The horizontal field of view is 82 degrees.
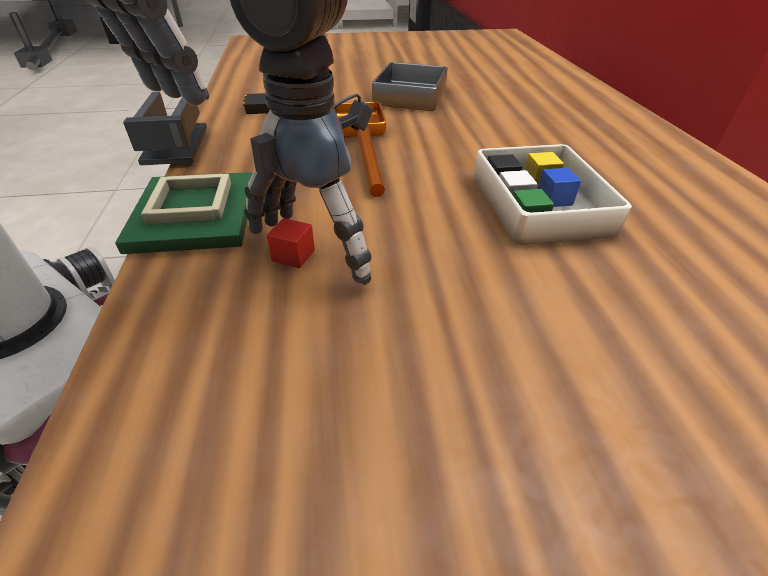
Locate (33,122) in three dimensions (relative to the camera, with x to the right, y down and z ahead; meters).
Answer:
(-2.379, -1.123, 2.978)

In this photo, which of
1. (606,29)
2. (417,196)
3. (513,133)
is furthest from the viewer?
(606,29)

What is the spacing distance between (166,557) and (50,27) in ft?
20.817

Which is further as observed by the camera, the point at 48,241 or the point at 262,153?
the point at 48,241

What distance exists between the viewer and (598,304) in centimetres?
45.9

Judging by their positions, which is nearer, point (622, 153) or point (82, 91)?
point (622, 153)

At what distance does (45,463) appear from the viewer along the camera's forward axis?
32.6 cm

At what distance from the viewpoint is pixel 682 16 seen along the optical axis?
1.381 m

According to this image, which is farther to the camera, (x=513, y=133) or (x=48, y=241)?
(x=48, y=241)

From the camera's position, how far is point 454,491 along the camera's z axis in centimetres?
31.4

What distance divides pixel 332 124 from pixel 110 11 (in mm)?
172

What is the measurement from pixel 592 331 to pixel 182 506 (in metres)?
0.383

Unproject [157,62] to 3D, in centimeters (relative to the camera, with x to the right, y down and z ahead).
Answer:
(-14.5, -14.5, 28.1)

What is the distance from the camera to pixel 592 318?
1.457 feet

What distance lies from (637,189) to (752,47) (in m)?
0.949

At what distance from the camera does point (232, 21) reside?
539.7 centimetres

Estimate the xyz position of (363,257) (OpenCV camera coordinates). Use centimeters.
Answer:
(-2.1, -3.1, 44.2)

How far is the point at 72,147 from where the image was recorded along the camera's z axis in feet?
8.832

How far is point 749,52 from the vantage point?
1.179 metres

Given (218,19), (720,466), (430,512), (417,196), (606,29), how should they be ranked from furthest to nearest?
(218,19) > (606,29) > (417,196) > (720,466) > (430,512)

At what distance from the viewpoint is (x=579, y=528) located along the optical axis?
11.65 inches

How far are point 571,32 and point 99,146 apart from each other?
271.3 cm

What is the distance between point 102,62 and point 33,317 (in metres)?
4.354
